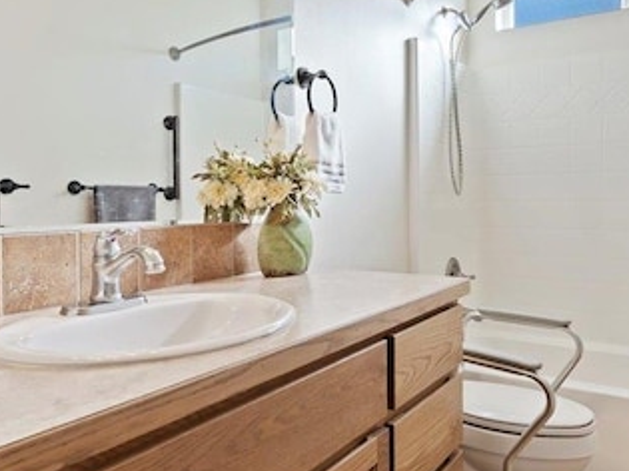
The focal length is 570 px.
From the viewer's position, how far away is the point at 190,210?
57.6 inches

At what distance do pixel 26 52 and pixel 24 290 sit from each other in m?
0.45

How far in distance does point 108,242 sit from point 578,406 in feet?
5.15

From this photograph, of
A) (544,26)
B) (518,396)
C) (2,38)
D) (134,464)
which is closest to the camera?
(134,464)

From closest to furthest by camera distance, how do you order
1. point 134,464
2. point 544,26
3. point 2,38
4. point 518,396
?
point 134,464 < point 2,38 < point 518,396 < point 544,26

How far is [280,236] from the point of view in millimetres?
1526

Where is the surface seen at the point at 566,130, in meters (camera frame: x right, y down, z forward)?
(1.21, -0.51, 2.74)

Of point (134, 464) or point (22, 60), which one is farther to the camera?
point (22, 60)

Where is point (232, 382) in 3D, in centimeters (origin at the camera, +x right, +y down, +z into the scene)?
(-10, 18, 74)

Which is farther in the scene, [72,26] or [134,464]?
[72,26]

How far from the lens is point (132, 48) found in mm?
1305

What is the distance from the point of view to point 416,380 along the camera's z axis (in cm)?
124

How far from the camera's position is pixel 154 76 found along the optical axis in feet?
4.47

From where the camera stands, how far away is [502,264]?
9.66 feet

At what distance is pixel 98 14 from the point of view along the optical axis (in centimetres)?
122

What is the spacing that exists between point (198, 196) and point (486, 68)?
79.0 inches

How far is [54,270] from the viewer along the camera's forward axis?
3.68ft

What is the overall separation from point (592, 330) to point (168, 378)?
2.53 m

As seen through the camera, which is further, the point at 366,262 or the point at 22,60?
the point at 366,262

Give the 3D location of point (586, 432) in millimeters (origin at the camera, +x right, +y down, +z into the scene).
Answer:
(790, 566, 1739)

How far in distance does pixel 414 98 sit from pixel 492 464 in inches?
54.5

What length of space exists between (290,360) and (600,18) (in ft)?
8.64

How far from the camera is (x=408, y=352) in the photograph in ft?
3.94
